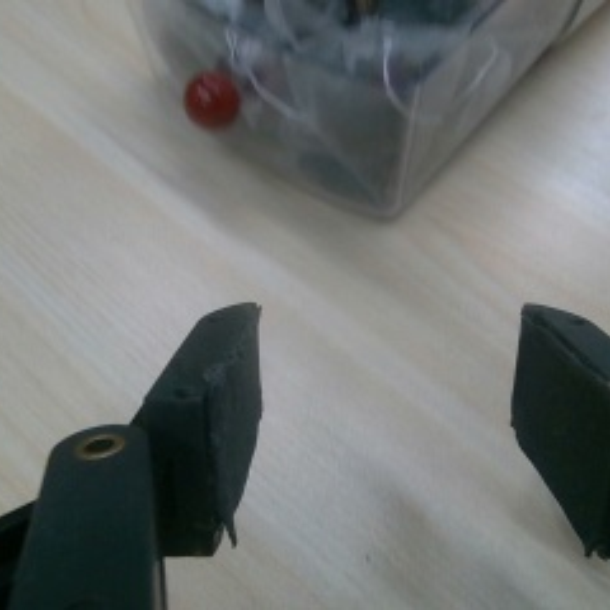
### Determine the physical width of the small red knob.
1.7 cm

